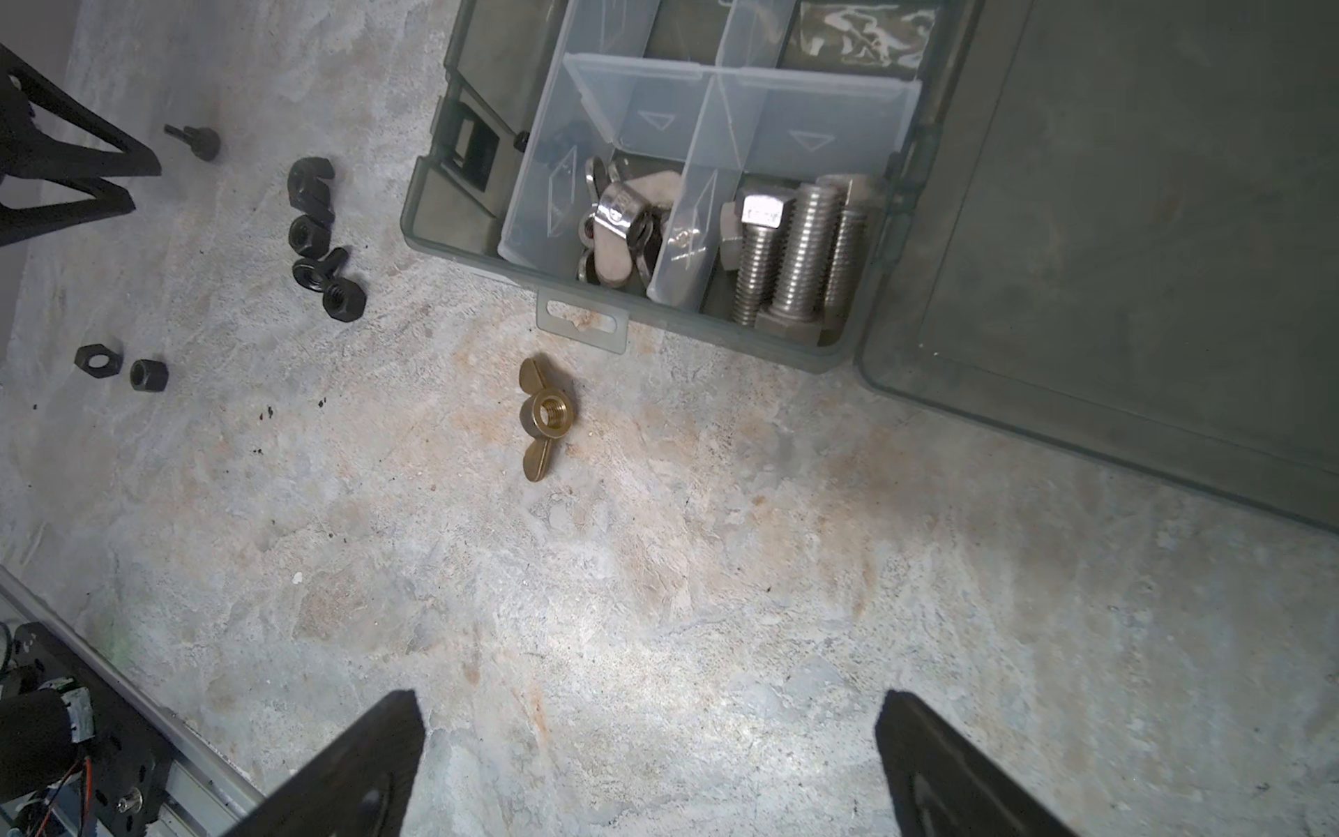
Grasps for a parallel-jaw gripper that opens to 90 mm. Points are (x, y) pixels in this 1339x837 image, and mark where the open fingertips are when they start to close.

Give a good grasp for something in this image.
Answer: [[511, 400], [592, 458]]

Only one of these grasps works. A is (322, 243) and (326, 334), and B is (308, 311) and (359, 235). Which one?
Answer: A

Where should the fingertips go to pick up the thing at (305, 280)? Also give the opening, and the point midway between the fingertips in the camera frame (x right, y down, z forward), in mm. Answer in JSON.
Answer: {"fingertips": [[314, 252], [358, 338]], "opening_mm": 68, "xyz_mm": [-193, -88, 291]}

